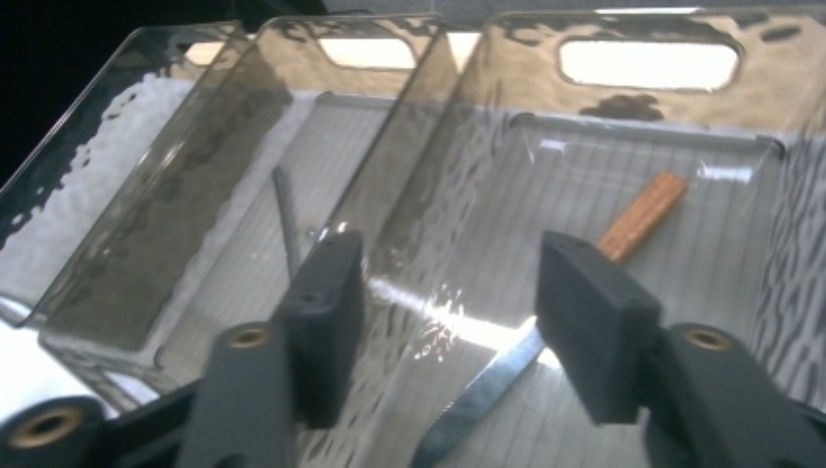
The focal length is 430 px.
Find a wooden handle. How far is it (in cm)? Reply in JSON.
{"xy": [663, 190], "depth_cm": 22.0}
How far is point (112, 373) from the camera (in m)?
0.242
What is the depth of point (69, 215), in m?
0.385
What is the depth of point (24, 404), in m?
0.328
